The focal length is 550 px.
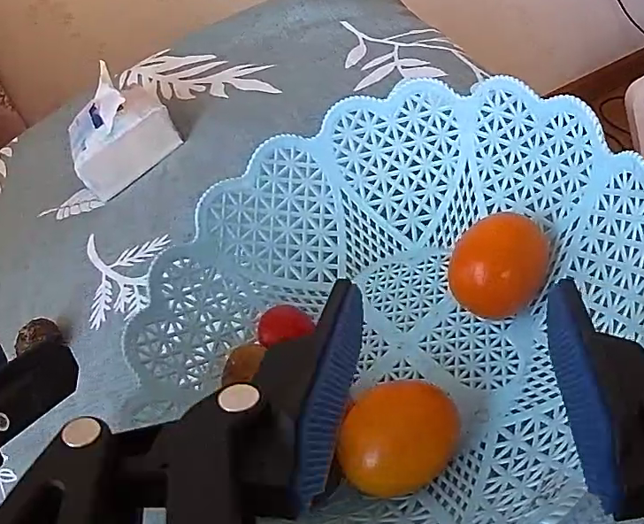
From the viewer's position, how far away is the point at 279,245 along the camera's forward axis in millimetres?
272

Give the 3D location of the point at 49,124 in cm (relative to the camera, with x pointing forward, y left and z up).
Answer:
(61.3, 35.3, 15.1)

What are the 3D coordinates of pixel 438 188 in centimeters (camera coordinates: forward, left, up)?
(24.9, -5.4, 3.4)

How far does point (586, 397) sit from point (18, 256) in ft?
1.646

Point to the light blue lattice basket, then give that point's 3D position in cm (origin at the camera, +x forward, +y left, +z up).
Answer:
(419, 162), at (25.3, -4.6, 4.7)

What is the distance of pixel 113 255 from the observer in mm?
381

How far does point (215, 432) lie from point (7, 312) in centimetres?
40.9

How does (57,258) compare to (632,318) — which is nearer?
(632,318)

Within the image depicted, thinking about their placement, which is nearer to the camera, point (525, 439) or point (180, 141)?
point (525, 439)

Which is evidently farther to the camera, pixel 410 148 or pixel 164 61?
pixel 164 61

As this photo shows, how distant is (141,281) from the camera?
348 millimetres

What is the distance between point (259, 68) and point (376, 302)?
0.341m

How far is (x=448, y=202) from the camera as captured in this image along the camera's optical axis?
247mm

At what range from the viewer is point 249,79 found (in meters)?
0.496

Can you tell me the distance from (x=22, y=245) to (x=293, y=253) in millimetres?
335

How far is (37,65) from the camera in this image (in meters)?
1.118

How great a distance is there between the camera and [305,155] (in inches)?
10.61

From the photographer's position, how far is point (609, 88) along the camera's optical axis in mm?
1372
